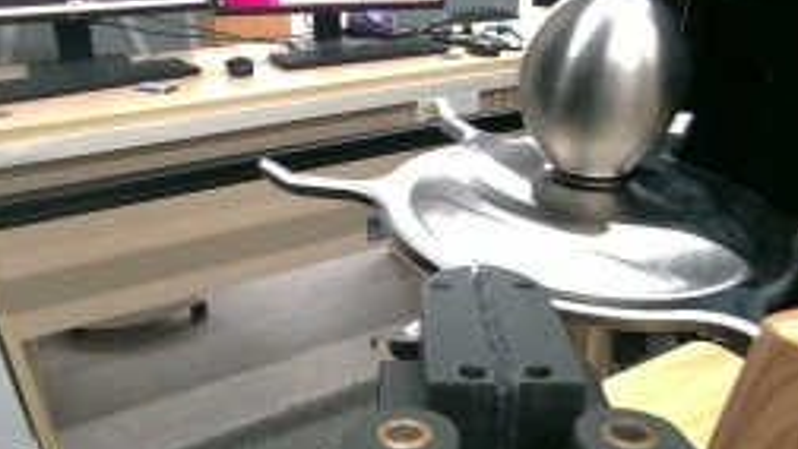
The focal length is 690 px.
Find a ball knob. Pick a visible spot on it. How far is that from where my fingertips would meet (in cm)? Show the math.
Where the fingertips would meet: at (464, 330), depth ~ 11.4 cm
Ball knob: at (603, 83), depth ~ 12.3 cm
Forward = object depth - fingertip depth = 12.3 - 11.4 = 0.9 cm
Right of the fingertips ~ 2.6 cm
Down from the fingertips ~ -4.4 cm
Distance = sqrt(forward**2 + right**2 + down**2) = sqrt(0.9**2 + 2.6**2 + (-4.4)**2) = 5.2 cm
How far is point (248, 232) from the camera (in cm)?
149.4
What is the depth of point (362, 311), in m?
2.028
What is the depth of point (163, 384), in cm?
173.0
